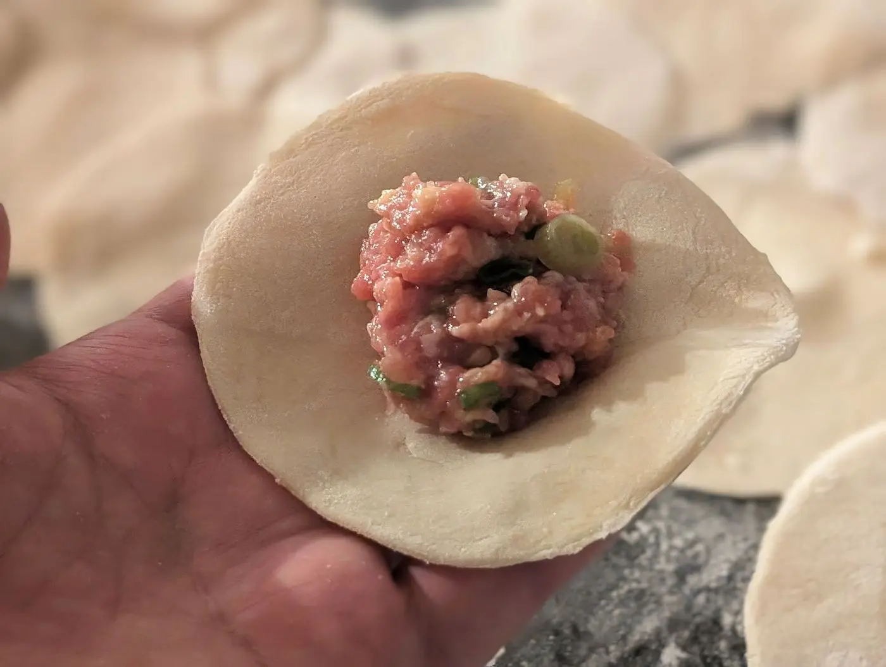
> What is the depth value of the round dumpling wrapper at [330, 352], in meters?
0.212 m
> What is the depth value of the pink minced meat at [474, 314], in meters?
0.199 m
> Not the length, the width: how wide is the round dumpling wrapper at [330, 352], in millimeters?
93 mm
